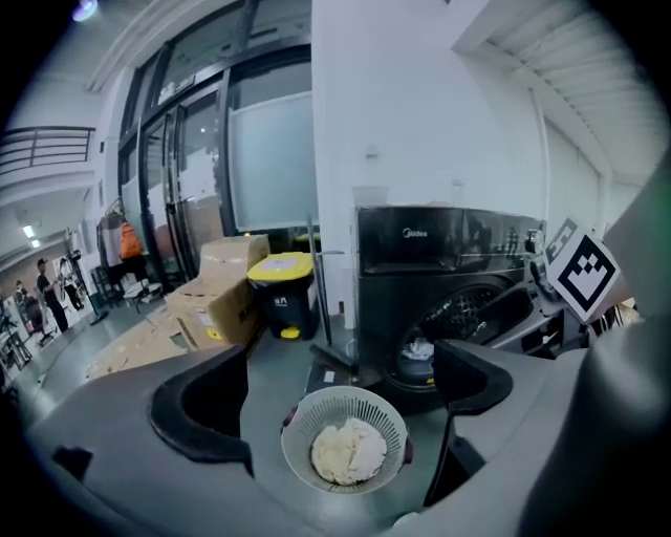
Is point (279, 132) or point (462, 156) the nearer one?
Closer: point (462, 156)
Taking 1.9m as the threshold, is point (351, 142) beyond it from the camera?
no
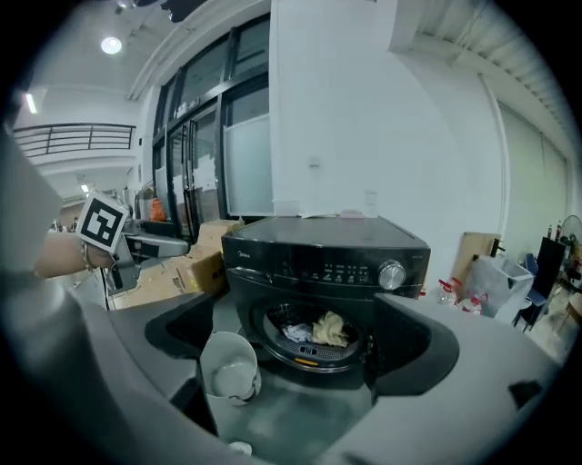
Is the clothes at pixel (326, 326) or point (375, 277) the nearer one?
Closer: point (375, 277)
Taking 0.7m as the threshold, is point (225, 146) beyond it from the camera?
yes
